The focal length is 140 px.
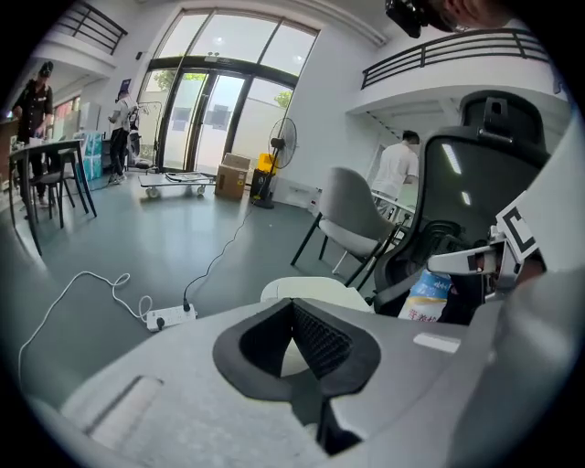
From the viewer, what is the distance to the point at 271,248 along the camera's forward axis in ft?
4.124

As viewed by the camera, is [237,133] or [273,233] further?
[237,133]

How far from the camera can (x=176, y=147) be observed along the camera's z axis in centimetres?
220.7

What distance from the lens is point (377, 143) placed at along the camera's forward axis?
2931 millimetres

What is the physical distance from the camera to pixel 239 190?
221.9 centimetres

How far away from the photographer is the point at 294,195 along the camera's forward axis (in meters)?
2.955

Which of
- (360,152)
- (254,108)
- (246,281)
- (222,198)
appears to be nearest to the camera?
(246,281)

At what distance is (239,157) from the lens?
2340mm

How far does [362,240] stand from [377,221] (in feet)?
0.792

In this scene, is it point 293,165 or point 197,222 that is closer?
point 197,222

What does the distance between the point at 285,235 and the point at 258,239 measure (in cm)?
37.1

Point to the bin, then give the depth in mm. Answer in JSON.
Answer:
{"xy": [316, 289], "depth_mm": 401}

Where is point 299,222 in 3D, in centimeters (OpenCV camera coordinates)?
(11.1, -14.0, 212.8)

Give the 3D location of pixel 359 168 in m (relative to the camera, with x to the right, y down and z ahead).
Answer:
(1.738, -1.625, 3.179)

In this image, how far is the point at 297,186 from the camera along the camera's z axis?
2.873 meters

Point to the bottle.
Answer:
(427, 298)

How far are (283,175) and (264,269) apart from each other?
231.9cm

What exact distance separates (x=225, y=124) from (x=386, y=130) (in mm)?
3980

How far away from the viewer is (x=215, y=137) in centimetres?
238.5
